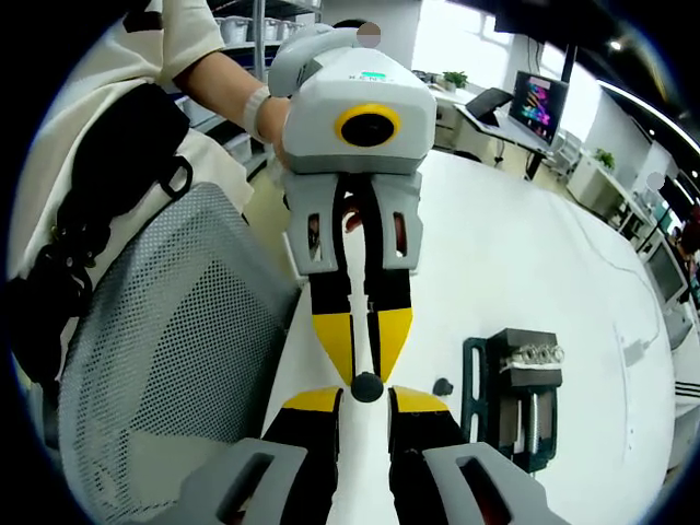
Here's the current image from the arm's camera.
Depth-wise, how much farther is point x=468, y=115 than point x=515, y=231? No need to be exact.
~20 centimeters
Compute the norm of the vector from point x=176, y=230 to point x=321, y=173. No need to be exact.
~12 centimeters
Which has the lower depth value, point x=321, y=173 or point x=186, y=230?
point x=321, y=173
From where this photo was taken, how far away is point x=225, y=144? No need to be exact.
~127 centimeters
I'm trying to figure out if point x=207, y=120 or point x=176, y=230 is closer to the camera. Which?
point x=176, y=230
